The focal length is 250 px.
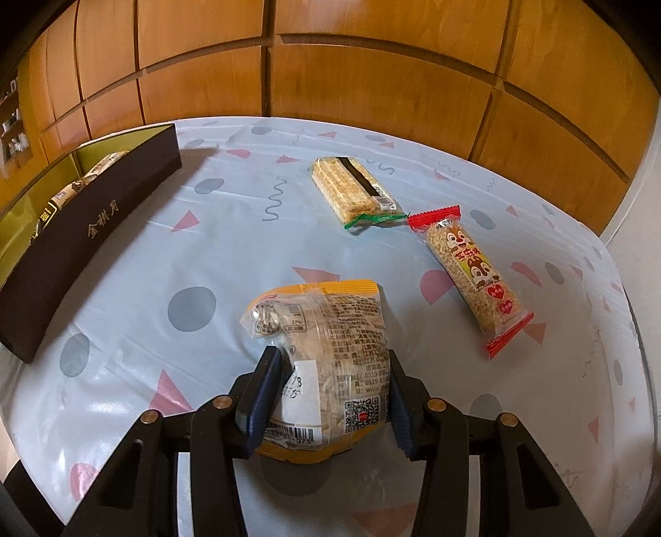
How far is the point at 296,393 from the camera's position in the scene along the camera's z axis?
87 millimetres

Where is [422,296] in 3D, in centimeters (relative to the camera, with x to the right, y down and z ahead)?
(6.0, 0.5, 15.7)

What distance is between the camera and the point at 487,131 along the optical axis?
30.4 centimetres

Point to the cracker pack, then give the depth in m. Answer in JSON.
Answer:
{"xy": [351, 190], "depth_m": 0.198}

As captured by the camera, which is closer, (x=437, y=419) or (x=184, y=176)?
(x=437, y=419)

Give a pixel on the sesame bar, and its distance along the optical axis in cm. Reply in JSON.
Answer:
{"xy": [471, 277], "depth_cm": 14.6}

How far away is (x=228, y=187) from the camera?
0.700 feet

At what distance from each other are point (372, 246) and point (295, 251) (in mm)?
56

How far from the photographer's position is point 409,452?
6.6 centimetres

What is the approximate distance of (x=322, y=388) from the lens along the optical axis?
0.09 meters

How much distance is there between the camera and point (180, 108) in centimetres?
39.5

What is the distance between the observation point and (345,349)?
0.311ft

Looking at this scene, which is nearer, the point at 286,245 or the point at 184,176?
the point at 286,245

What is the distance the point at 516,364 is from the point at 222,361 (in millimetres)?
179

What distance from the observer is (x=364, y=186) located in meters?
0.20

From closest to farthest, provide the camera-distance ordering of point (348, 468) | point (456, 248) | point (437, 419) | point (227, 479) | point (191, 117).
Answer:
point (227, 479)
point (437, 419)
point (348, 468)
point (456, 248)
point (191, 117)

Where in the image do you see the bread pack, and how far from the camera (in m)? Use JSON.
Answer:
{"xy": [326, 347], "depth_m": 0.094}

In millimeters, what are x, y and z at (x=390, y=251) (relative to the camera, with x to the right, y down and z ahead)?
(44, -27, 179)

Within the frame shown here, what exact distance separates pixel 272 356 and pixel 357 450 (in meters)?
0.06

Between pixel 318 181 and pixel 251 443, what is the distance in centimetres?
21.3
